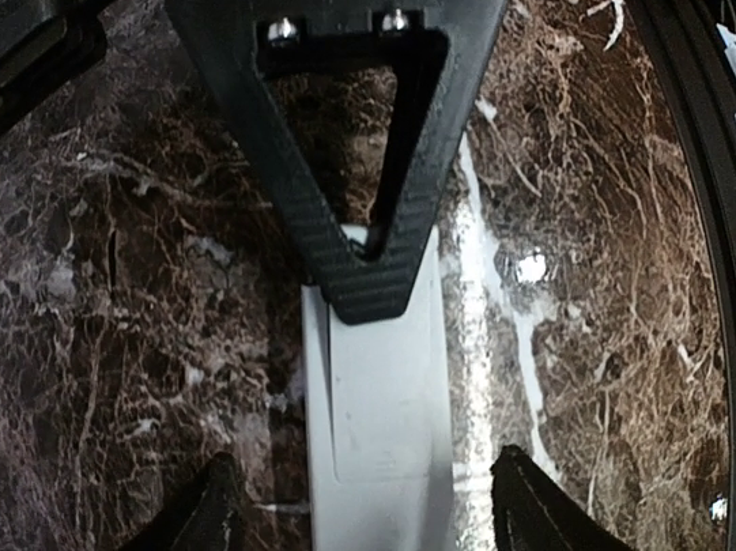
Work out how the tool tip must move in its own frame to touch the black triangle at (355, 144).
left: 0.1 inches / up: 2.0 inches / forward: 3.4 inches

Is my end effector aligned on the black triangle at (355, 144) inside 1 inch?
no

